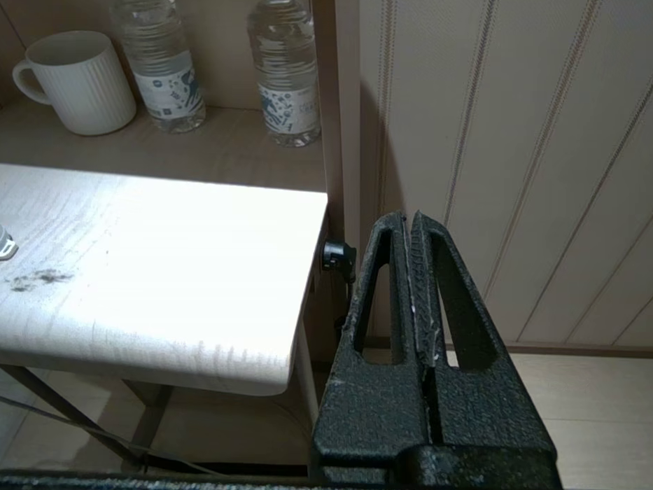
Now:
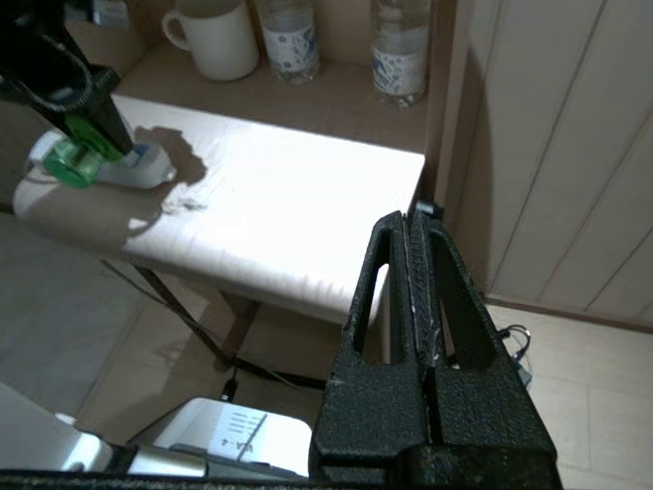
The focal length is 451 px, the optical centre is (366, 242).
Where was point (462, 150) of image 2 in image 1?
[371, 191]
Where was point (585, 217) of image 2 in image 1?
[501, 246]
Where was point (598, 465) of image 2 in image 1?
out of view
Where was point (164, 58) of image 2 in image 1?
[22, 116]
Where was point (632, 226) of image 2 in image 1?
[546, 249]
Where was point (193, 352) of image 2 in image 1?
[89, 461]
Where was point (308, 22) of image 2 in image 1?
[186, 65]
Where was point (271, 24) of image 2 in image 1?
[143, 67]
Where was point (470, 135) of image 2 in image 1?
[377, 174]
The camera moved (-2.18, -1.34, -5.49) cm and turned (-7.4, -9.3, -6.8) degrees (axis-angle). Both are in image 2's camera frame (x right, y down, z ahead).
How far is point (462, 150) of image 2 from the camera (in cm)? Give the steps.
Same point in image 1: (371, 191)
Lens distortion: small
Corrected for the turn = (371, 191) rotated by (7.4, 9.3, 6.8) degrees = (456, 135)
Parallax in y = 135 − 150 = -15 px
Pixels from centre = 135 − 242 = -107 px
Depth = (focal length × move down − pixels from centre × move ahead) / parallax = (451 × (-1.34) − (-107) × (-5.49)) / (-15) = (-604.34 − 587.43) / (-15) = -1191.77 / (-15) = 79.5 cm
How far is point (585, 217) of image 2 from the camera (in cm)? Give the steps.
Same point in image 1: (501, 246)
Lens distortion: small
Corrected for the turn = (501, 246) rotated by (7.4, 9.3, 6.8) degrees = (588, 208)
Parallax in y = 208 − 217 = -9 px, too small to triangulate
Estimated depth ≈ 84.4 cm
